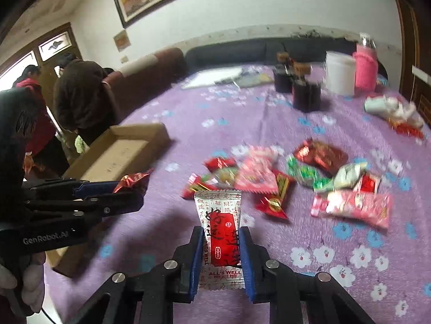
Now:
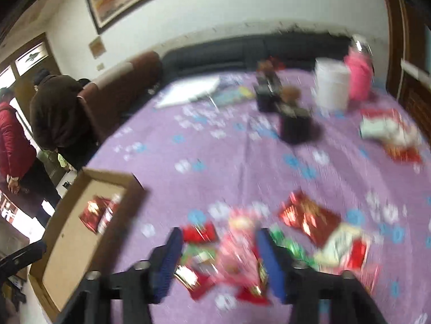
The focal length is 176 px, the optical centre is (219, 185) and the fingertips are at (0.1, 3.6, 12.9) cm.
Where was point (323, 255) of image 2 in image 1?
[335, 180]
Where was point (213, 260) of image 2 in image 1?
[234, 175]
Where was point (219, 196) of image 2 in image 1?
[241, 140]
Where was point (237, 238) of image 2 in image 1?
[258, 160]
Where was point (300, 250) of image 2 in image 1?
[314, 172]
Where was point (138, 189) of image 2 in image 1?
[165, 139]
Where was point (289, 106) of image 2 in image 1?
[302, 80]
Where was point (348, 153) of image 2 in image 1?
[353, 119]
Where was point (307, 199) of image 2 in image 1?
[318, 141]
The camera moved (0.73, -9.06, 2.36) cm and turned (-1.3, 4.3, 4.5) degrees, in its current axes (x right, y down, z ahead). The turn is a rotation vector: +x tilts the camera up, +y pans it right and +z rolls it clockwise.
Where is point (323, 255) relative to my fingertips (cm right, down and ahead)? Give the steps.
In image 1: (335, 180)
Lens distortion: too large to triangulate
Depth by eye ≈ 14.9 cm
Right of the camera ≈ 10.8 cm
Down from the camera ≈ 7.3 cm
From the fingertips = (right, down, depth) − fingertips = (10.8, 7.3, 14.9) − (0.1, 3.6, 12.9) = (10.7, 3.7, 2.0) cm
Would closing now pinch that exact spot? no
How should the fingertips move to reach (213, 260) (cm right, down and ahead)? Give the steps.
In image 1: (234, 175)
Lens distortion: small
Without the rotation = (234, 175) rotated by (1.3, -4.3, -4.5) degrees = (220, 170)
Disparity in y = 170 − 260 = -90 px
Pixels from centre = 170 − 185 = -15 px
Depth = (focal length × move down − pixels from centre × move ahead) ÷ disparity = (176 × (-9.06) − (-15) × 2.36) ÷ (-90) = (-1594.56 − (-35.4)) ÷ (-90) = -1559.16 ÷ (-90) = 17.3 cm
Right of the camera ≈ -0.6 cm
Down from the camera ≈ 7.9 cm
From the fingertips = (right, down, depth) − fingertips = (-0.6, 7.9, 17.3) − (0.1, 3.6, 12.9) = (-0.7, 4.3, 4.4) cm
Would closing now pinch that exact spot? no
